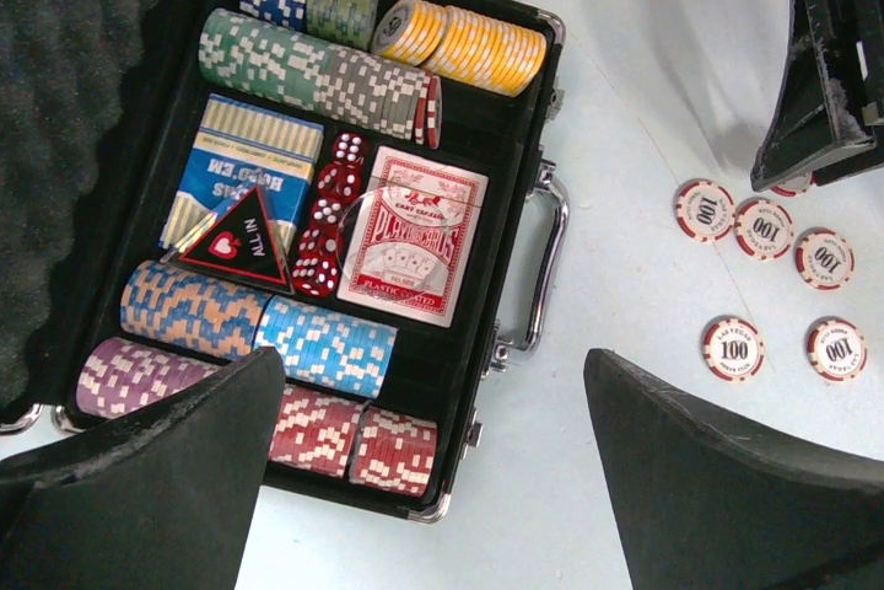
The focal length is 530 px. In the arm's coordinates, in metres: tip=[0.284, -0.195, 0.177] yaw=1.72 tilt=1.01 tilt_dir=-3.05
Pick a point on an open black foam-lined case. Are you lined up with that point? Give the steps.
Open black foam-lined case: at (25, 184)
Spot straight below the gripper: (408, 361)
Offset right in the picture ≈ -0.176 m
Offset up in the picture ≈ 0.078 m
Picture right, in the arm's axes = (cos(yaw), sin(yaw)) = (cos(1.72), sin(1.72)) = (-0.149, 0.989)
Picture up, in the arm's axes = (-sin(yaw), cos(yaw)) = (-0.989, -0.149)
Move = offset right × picture right + offset up × picture up = -0.176 × (-0.149, 0.989) + 0.078 × (-0.989, -0.149) = (-0.051, -0.186) m
Goal = tip + move = (0.284, -0.195) + (-0.051, -0.186) = (0.233, -0.381) m
Length of the move = √((-0.051)² + (-0.186)²) = 0.193 m
Lined up (within 0.02 m)? 0.193 ≥ 0.02, so no
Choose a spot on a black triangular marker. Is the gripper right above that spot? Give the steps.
Black triangular marker: at (240, 234)
Spot straight below the gripper: (408, 361)
Offset right in the picture ≈ -0.090 m
Offset up in the picture ≈ 0.066 m
Picture right, in the arm's axes = (cos(yaw), sin(yaw)) = (cos(1.72), sin(1.72)) = (-0.149, 0.989)
Picture up, in the arm's axes = (-sin(yaw), cos(yaw)) = (-0.989, -0.149)
Move = offset right × picture right + offset up × picture up = -0.090 × (-0.149, 0.989) + 0.066 × (-0.989, -0.149) = (-0.052, -0.099) m
Goal = tip + move = (0.284, -0.195) + (-0.052, -0.099) = (0.232, -0.294) m
Length of the move = √((-0.052)² + (-0.099)²) = 0.112 m
Lined up (within 0.02 m)? 0.112 ≥ 0.02, so no
